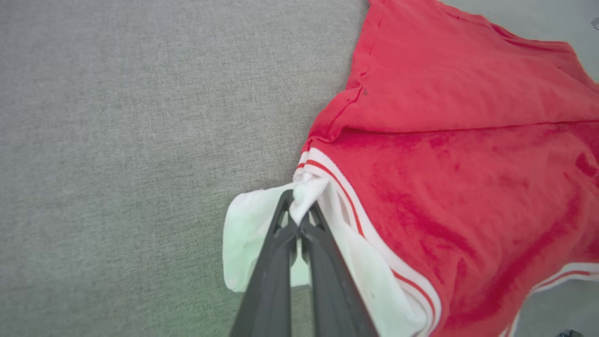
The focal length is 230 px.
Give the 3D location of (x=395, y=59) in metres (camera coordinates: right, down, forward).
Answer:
(0.084, -0.089, 0.198)

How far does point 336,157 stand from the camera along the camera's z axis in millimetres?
144

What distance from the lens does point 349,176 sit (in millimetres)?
142

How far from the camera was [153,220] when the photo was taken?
0.405ft

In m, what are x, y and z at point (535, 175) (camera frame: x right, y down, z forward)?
(0.181, 0.009, 0.168)

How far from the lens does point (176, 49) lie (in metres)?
0.17

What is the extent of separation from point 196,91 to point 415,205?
0.527 ft

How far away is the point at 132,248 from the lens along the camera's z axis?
118 millimetres

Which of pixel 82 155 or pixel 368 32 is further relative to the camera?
pixel 368 32

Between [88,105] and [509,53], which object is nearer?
[88,105]

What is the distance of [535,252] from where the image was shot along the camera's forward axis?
0.15m

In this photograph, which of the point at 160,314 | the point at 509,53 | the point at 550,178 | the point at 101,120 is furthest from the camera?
the point at 509,53

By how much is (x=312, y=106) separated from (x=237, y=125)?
0.06m

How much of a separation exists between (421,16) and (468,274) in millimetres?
241

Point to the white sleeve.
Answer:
(252,225)

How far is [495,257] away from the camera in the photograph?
140 millimetres

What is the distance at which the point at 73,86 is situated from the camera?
0.482 ft

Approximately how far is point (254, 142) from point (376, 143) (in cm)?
8.1
